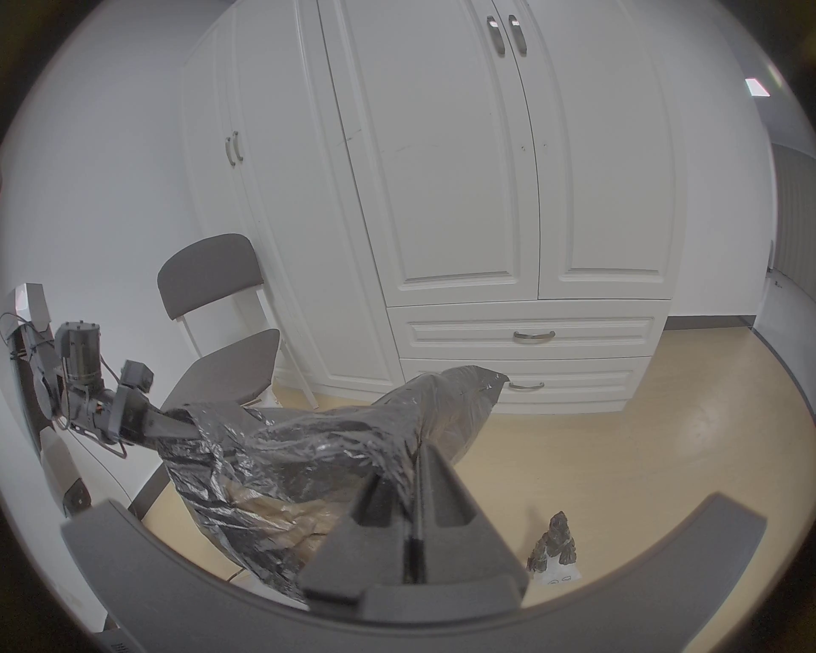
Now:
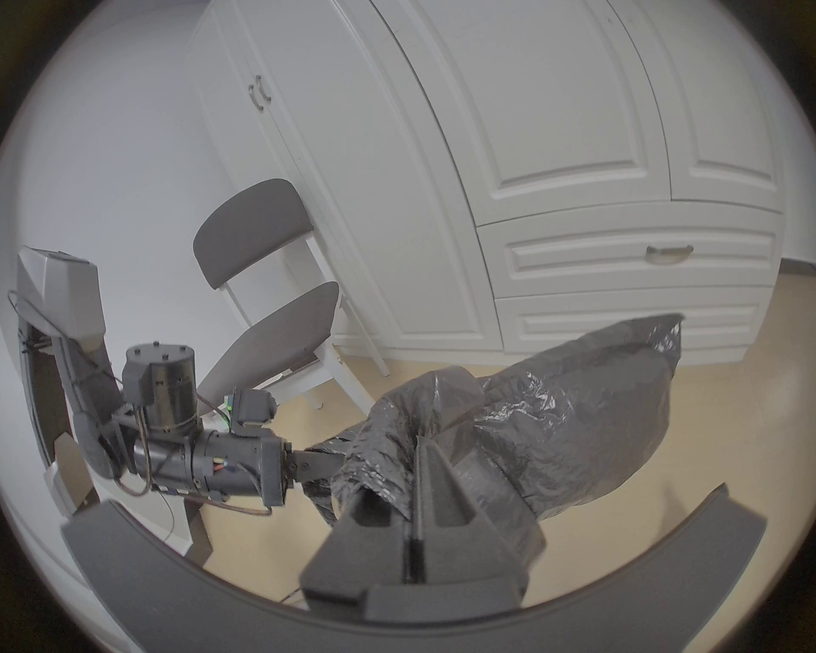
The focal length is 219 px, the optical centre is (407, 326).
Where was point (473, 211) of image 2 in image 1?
[385, 296]
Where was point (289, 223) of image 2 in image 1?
[243, 276]
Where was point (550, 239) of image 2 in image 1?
[439, 322]
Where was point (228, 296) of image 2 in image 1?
[183, 328]
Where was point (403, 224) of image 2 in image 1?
[334, 294]
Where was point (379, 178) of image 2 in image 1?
[319, 257]
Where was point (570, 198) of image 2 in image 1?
[454, 296]
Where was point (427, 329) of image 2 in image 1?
[349, 374]
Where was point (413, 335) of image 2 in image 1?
[339, 376]
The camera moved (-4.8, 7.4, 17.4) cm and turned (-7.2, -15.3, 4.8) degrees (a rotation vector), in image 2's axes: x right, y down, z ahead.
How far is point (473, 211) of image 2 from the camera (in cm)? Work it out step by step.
Match in image 1: (385, 296)
Lens distortion: too large to triangulate
Depth by eye ≈ 40.9 cm
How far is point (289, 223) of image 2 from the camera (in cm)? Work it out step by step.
Match in image 1: (243, 276)
Lens distortion: too large to triangulate
Depth by eye ≈ 53.4 cm
